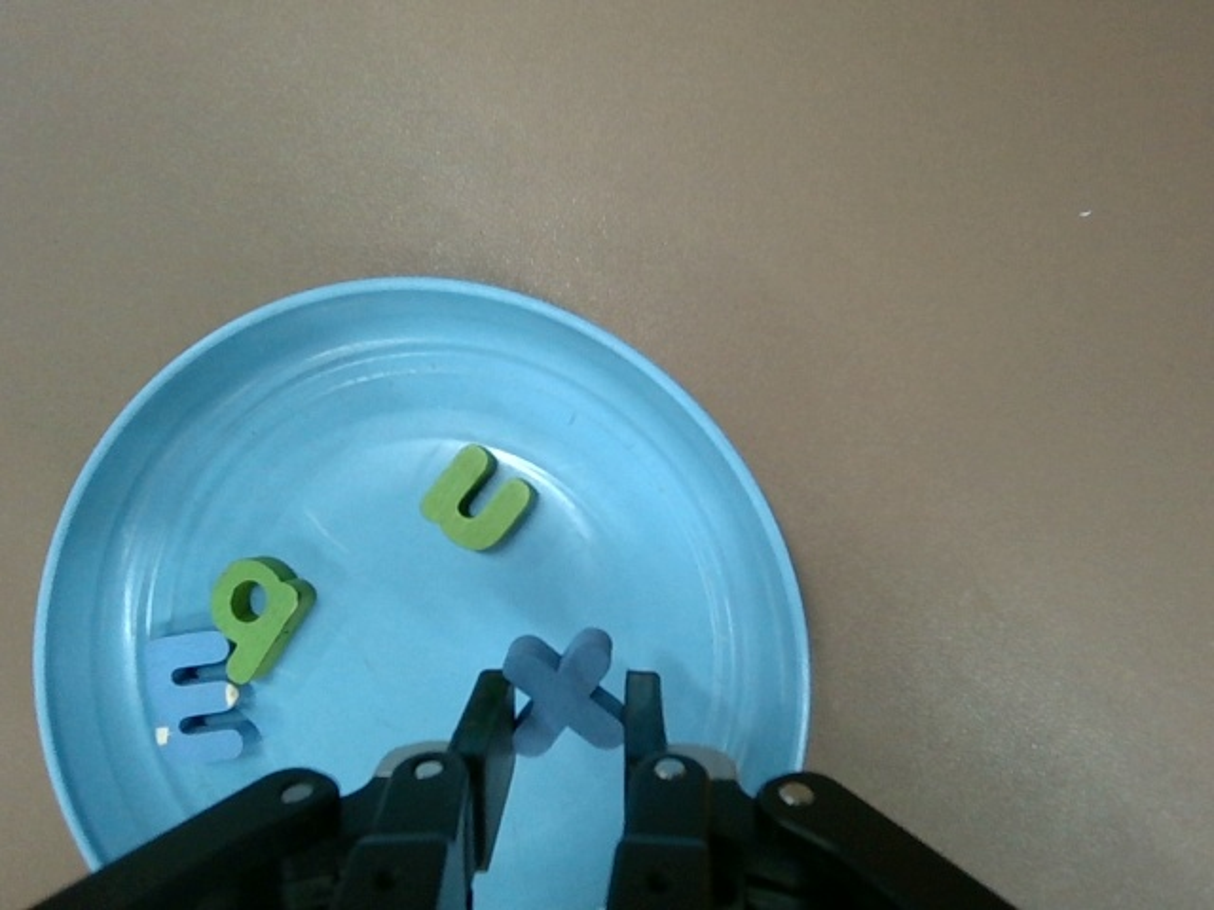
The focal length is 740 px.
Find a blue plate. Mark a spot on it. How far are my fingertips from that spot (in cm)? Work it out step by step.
Where the fingertips would meet: pixel (566, 741), depth ~ 16.4 cm
Blue plate: pixel (293, 440), depth ~ 20.1 cm
Ahead = object depth - fingertip depth = 20.1 - 16.4 = 3.7 cm
Right of the fingertips ~ -7.8 cm
Down from the fingertips ~ -6.8 cm
Straight-line distance = sqrt(ahead**2 + right**2 + down**2) = sqrt(3.7**2 + (-7.8)**2 + (-6.8)**2) = 11.0 cm
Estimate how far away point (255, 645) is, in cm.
20.1
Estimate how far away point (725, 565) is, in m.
0.19
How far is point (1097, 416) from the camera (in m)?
0.19
